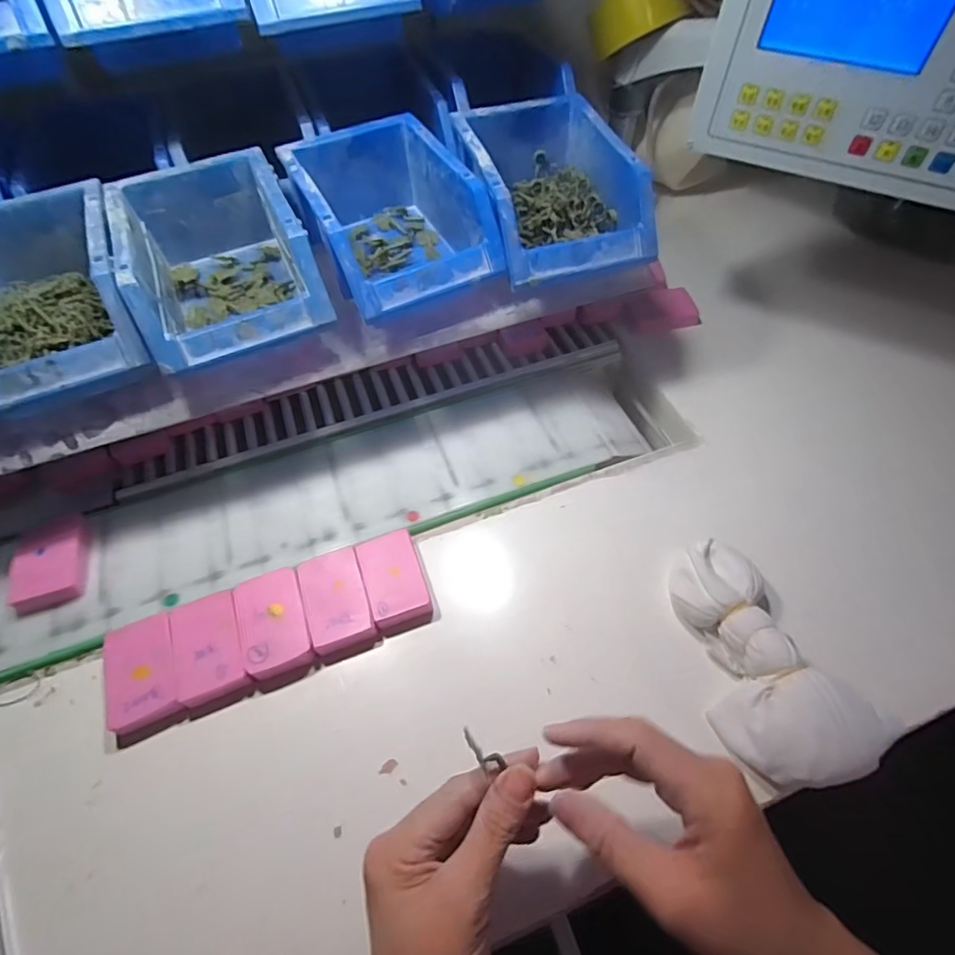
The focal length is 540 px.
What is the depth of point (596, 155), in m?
0.419
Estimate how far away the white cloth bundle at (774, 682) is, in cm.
35.9
